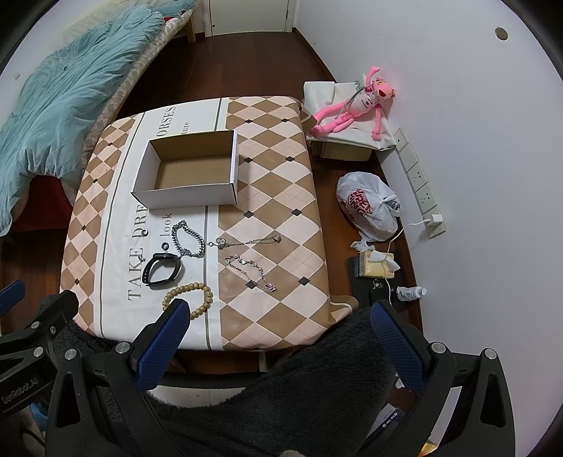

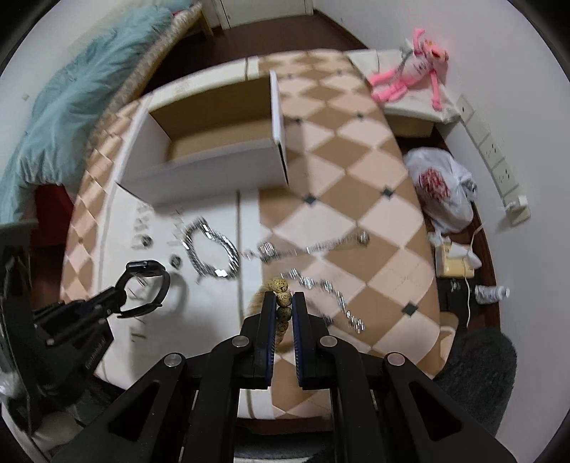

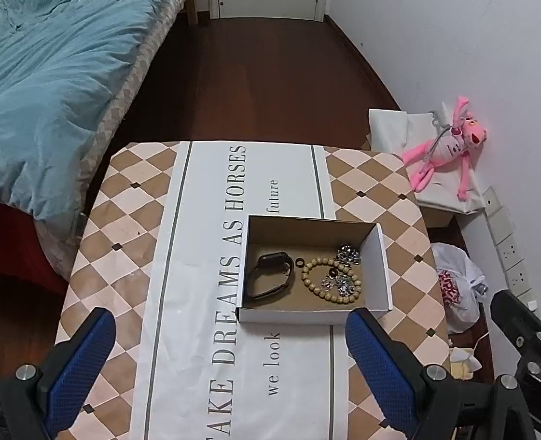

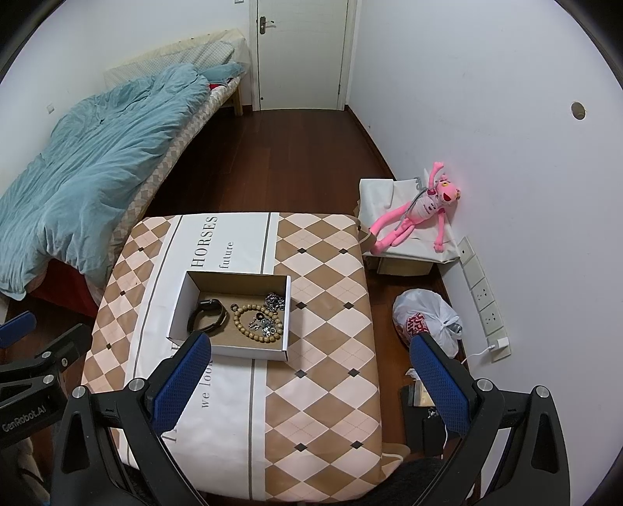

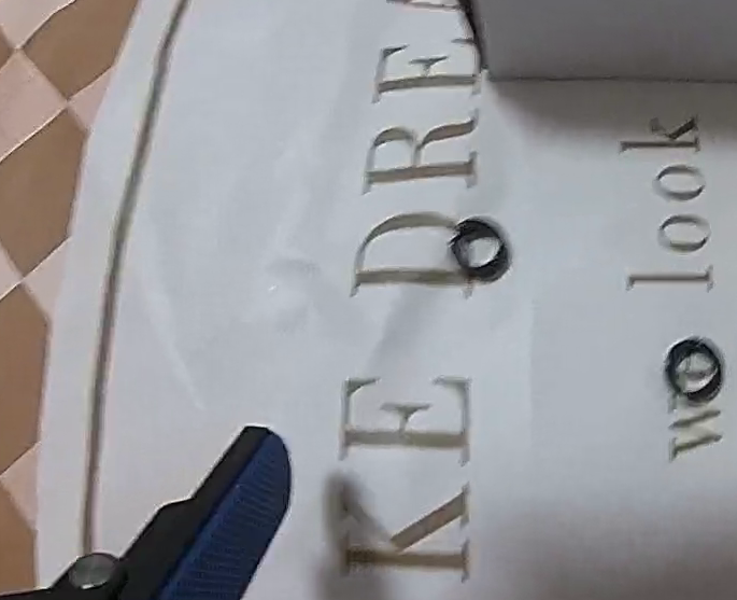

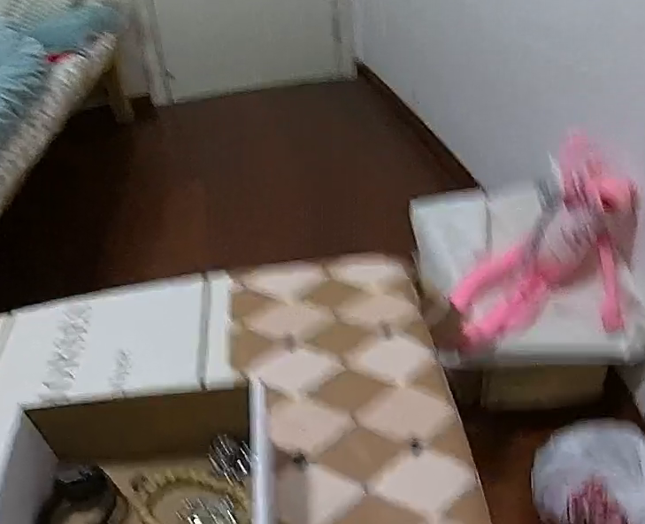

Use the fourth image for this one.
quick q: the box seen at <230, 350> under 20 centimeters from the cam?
no
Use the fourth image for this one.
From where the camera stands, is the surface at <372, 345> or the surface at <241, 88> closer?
the surface at <372, 345>
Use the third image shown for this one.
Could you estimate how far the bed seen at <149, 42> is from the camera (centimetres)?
81.8 centimeters
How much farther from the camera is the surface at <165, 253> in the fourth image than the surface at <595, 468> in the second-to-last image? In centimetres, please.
33.2 centimeters
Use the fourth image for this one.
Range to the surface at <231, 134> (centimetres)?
170.3 centimeters
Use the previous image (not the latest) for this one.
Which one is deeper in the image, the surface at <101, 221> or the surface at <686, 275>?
the surface at <101, 221>
